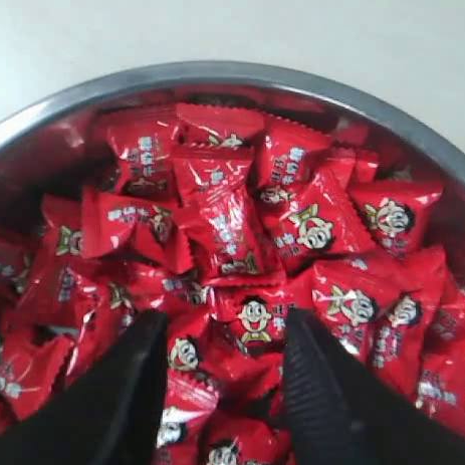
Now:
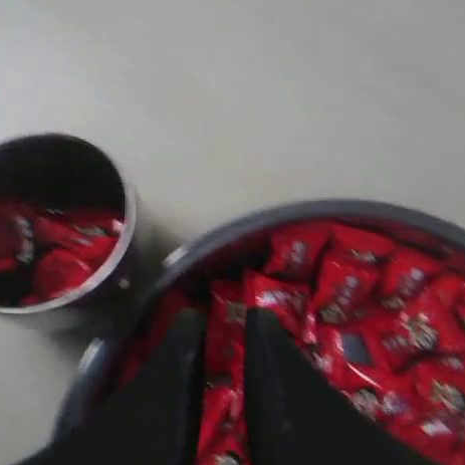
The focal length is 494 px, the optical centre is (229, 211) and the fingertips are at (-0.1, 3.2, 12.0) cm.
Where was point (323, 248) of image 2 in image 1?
[175, 142]
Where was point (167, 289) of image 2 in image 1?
out of view
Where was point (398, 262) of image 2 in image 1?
[273, 143]
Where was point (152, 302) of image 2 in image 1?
out of view
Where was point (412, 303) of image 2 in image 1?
[299, 193]
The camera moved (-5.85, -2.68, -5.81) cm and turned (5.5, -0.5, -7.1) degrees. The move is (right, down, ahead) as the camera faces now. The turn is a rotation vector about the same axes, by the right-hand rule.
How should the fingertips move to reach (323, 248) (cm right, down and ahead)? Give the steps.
Match in image 1: (175, 142)
Lens distortion: small
Corrected for the turn = (175, 142) rotated by (-5.5, 0.5, 7.1) degrees = (186, 184)
Shift in x = 186 - 323 = -137 px
Pixels from centre = 186 - 229 = -43 px
Depth = (focal length · move right - pixels from centre · move ahead) / shift = (494 · (-5.85) - (-43) · (-5.81)) / (-137) = (-2889.9 - 249.83) / (-137) = -3139.73 / (-137) = 22.9 cm
Right of the camera = (x - centre x) · depth / focal length = (323 - 229) · 22.9 / 494 = 4.4 cm
Down from the camera = (y - centre y) · depth / focal length = (248 - 211) · 22.9 / 494 = 1.7 cm
Offset = (right, down, depth) - fingertips = (4.4, 1.7, 22.9) - (-0.1, 3.2, 12.0) = (4.5, -1.5, 10.9) cm
If I closed now, would that point be between the fingertips? no
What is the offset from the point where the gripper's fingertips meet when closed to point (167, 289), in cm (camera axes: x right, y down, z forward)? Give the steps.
Match in image 1: out of view, so can't triangulate
Depth ≈ 20.7 cm
Right of the camera = (x - centre x) · depth / focal length = (167 - 229) · 20.7 / 494 = -2.6 cm
Down from the camera = (y - centre y) · depth / focal length = (289 - 211) · 20.7 / 494 = 3.3 cm
Offset = (right, down, depth) - fingertips = (-2.6, 3.3, 20.7) - (-0.1, 3.2, 12.0) = (-2.5, 0.1, 8.7) cm
If I closed now, would that point be between the fingertips? no
